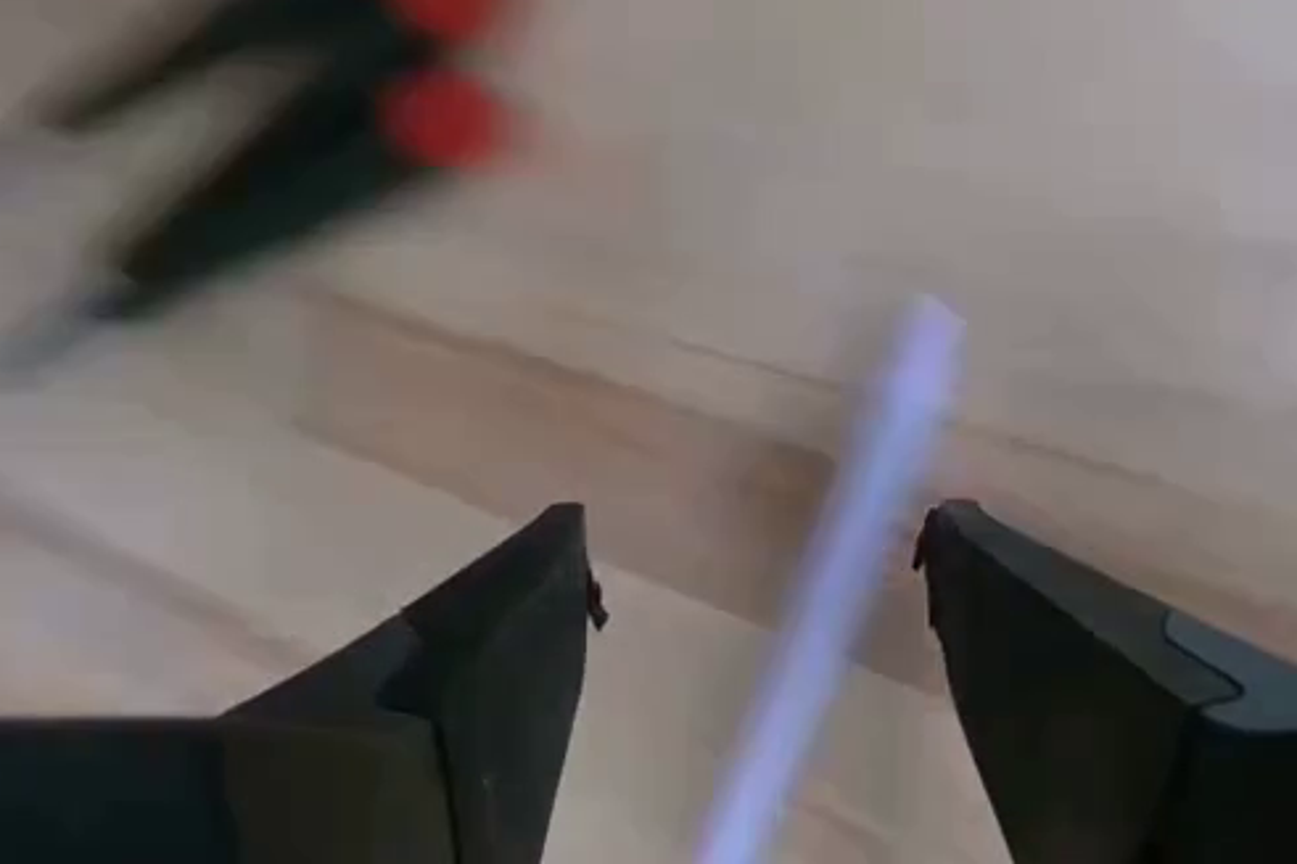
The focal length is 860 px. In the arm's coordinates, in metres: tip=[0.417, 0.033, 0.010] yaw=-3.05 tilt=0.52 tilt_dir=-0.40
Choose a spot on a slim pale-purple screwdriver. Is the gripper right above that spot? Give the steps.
Slim pale-purple screwdriver: at (843, 548)
Going straight down, the gripper lands at: (818, 498)
Gap right in the picture: about 0.004 m
Gap up in the picture: about -0.006 m
Picture right, in the arm's axes = (cos(yaw), sin(yaw)) = (cos(-3.05), sin(-3.05)) = (-0.996, -0.091)
Picture up, in the arm's axes = (-sin(yaw), cos(yaw)) = (0.091, -0.996)
Move = gap right * picture right + gap up * picture up = 0.004 * (-0.996, -0.091) + (-0.006) * (0.091, -0.996) = (-0.005, 0.006) m
Goal = tip + move = (0.417, 0.033) + (-0.005, 0.006) = (0.412, 0.039) m
Length of the move = sqrt((-0.005)^2 + 0.006^2) = 0.008 m
Lined up (within 0.02 m)? 0.008 < 0.02, so yes
